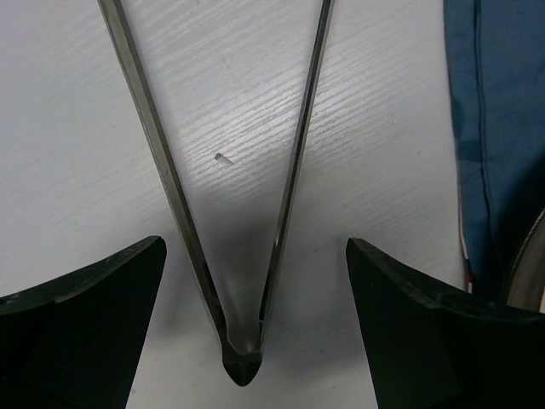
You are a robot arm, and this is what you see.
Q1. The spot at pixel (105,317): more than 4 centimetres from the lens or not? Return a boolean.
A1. true

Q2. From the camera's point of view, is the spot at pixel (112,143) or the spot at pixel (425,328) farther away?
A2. the spot at pixel (112,143)

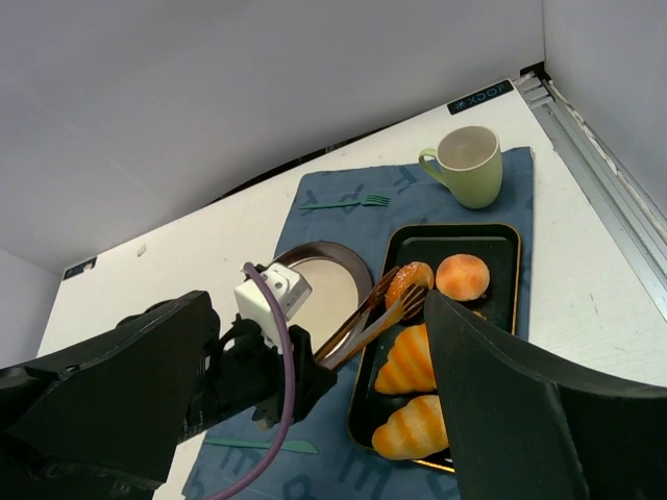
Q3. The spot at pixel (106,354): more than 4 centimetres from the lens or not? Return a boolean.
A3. true

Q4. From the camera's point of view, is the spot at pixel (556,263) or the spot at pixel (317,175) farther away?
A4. the spot at pixel (317,175)

